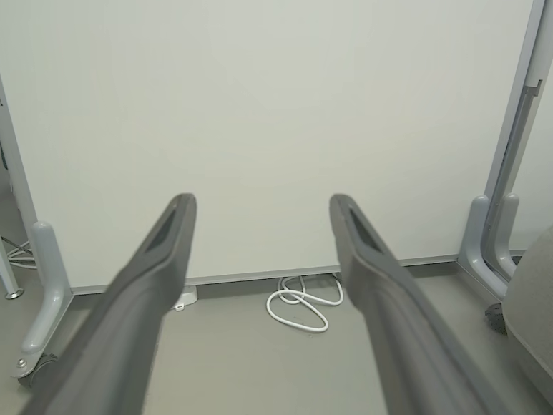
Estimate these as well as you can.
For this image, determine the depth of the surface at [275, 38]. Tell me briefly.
Approximately 584 mm.
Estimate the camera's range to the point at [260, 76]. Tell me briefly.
611 mm from the camera.
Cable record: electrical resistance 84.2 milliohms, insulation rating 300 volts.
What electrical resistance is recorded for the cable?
84.2 milliohms
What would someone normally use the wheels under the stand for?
They let the stand be rolled from one place to another.
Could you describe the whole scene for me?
A large plain white panel in a grey frame stands on a smooth grey floor, with curved feet and dark casters at its sides. A white cable lies in loops near its lower edge, and part of a rounded pale grey object shows at the right. Two grey gripper fingers extend into the view from the bottom.
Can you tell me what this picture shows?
Two grey gripper fingers reach toward a big white panel on a wheeled frame, with a looped white cable on the floor beneath it.
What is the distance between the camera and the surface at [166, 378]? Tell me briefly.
Roughly 667 mm.
